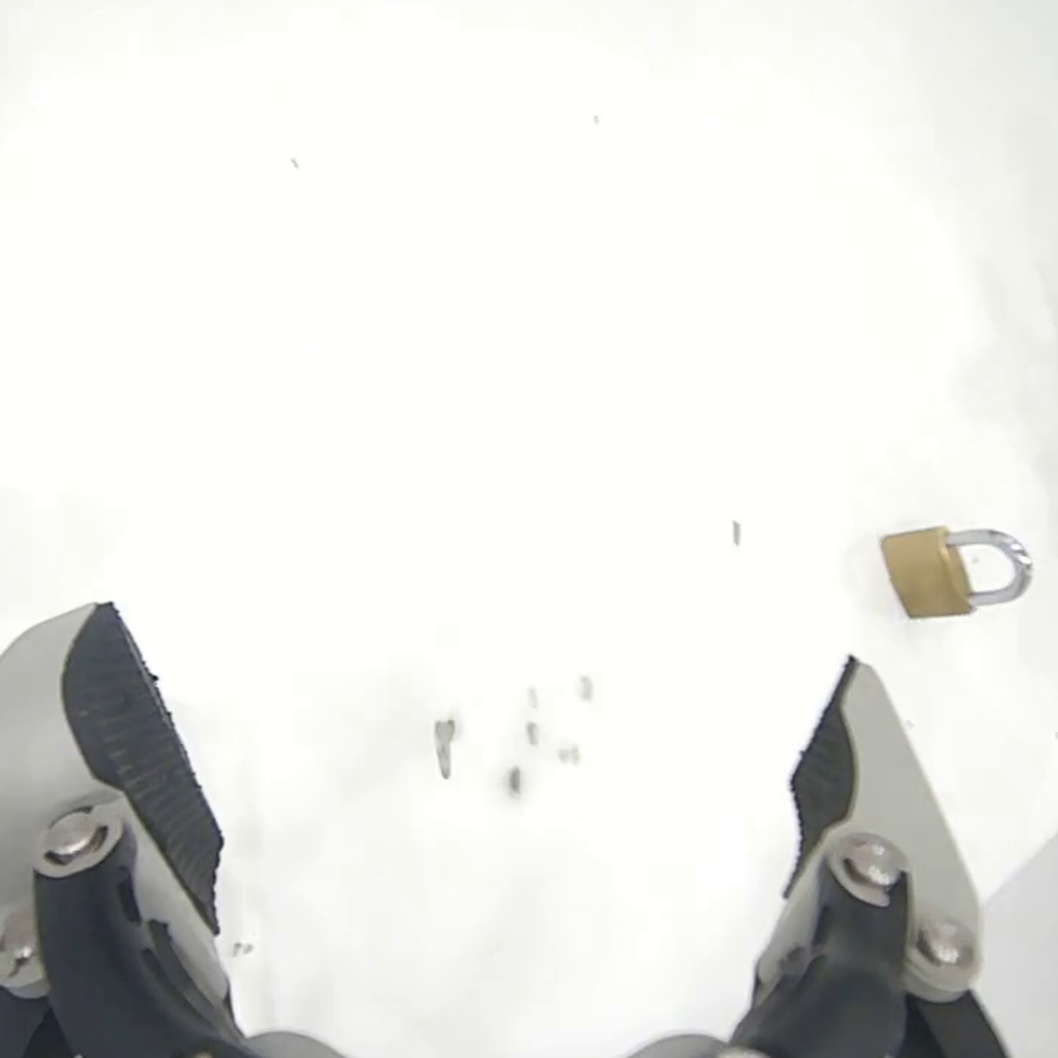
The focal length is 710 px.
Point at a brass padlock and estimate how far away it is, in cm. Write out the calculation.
Position in the image: (926, 562)
Endpoints: (954, 532), (965, 614)
Apparent size = √((965 − 954)² + (614 − 532)²) = 83 px
Actual size ≈ 4.0 cm
Depth = focal length × actual size ÷ apparent size = 710 × 4.0 ÷ 83 = 34.2 cm
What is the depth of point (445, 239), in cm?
26.9
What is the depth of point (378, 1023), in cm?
24.5
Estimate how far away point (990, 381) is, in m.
0.40
